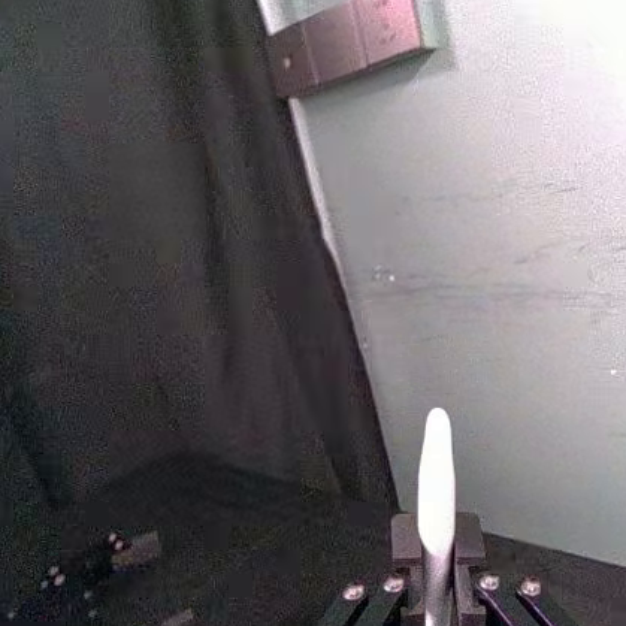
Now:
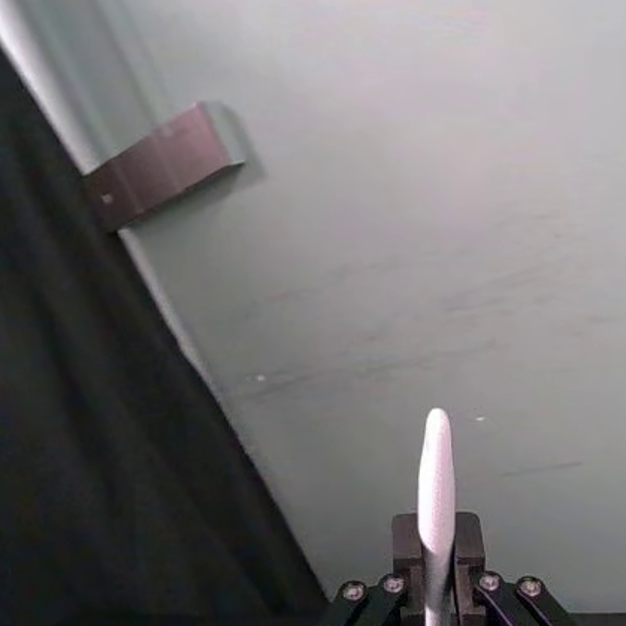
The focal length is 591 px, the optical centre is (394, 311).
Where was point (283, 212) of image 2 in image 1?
[462, 110]
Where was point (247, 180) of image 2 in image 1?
[434, 67]
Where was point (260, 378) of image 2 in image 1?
[391, 278]
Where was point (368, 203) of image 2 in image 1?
[558, 116]
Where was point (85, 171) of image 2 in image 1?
[271, 30]
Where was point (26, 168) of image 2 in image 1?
[218, 15]
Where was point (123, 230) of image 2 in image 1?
[293, 99]
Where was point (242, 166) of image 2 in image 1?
[433, 51]
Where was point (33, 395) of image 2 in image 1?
[182, 239]
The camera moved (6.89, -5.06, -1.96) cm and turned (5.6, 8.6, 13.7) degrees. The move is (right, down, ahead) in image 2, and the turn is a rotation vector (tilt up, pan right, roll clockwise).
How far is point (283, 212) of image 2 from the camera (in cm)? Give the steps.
Match in image 1: (462, 110)
Lens distortion: small
Corrected for the turn = (462, 110) rotated by (-5.6, -8.6, -13.7) degrees = (332, 173)
Parallax in x = 332 - 283 = 49 px
Pixels from centre = 332 - 394 = -62 px
Depth = (focal length * move right - pixels from centre * move ahead) / parallax = (591 * 6.89 - (-62) * (-1.96)) / 49 = (4071.99 - 121.52) / 49 = 3950.47 / 49 = 80.6 cm
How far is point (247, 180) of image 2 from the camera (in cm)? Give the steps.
Match in image 1: (434, 67)
Lens distortion: small
Corrected for the turn = (434, 67) rotated by (-5.6, -8.6, -13.7) degrees = (295, 138)
Parallax in x = 295 - 247 = 48 px
Pixels from centre = 295 - 394 = -99 px
Depth = (focal length * move right - pixels from centre * move ahead) / parallax = (591 * 6.89 - (-99) * (-1.96)) / 48 = (4071.99 - 194.04) / 48 = 3877.95 / 48 = 80.8 cm
